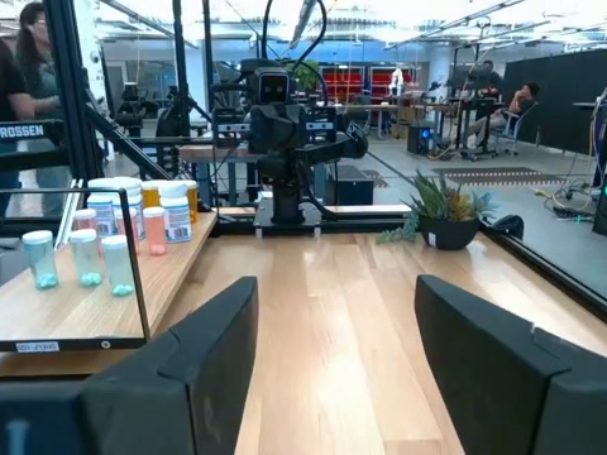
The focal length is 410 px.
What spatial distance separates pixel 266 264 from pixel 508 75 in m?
4.848

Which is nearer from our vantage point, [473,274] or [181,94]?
[473,274]

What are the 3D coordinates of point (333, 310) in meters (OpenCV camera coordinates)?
(0.035, 0.098, 0.481)

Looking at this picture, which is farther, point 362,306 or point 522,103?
point 522,103

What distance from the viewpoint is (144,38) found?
3.664 meters

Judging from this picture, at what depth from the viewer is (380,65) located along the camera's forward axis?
168.61 inches

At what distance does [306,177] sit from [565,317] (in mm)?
453

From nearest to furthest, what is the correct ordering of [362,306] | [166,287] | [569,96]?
[166,287] → [362,306] → [569,96]

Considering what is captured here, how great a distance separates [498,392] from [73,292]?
1.548ft

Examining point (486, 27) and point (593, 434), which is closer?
point (593, 434)

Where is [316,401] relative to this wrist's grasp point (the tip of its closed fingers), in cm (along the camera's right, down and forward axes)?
(0.0, 12.8, 23.3)

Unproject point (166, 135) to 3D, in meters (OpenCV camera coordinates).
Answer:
(-0.728, -0.487, 2.155)

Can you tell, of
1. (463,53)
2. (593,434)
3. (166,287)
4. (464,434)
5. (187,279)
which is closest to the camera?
(593,434)

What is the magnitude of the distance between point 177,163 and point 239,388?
2033 mm

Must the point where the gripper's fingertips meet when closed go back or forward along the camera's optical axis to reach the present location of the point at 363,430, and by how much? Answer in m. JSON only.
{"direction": "forward", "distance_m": 0.202}

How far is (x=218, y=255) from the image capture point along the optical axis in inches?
25.38

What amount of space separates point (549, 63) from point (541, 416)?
468.0cm

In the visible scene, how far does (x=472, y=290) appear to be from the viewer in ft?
1.730

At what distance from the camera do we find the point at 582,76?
341.9 centimetres

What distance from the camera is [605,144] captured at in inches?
112.51

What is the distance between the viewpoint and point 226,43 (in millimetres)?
3571

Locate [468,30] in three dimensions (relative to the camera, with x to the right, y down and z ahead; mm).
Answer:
(1778, -2120, 4328)

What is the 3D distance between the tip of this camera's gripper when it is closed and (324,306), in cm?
39.0

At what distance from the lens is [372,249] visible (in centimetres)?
66.0

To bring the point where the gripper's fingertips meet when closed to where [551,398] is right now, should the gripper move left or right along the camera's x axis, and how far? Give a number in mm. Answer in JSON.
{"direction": "right", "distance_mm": 25}

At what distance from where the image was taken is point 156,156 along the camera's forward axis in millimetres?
1983

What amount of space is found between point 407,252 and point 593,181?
3.200 m
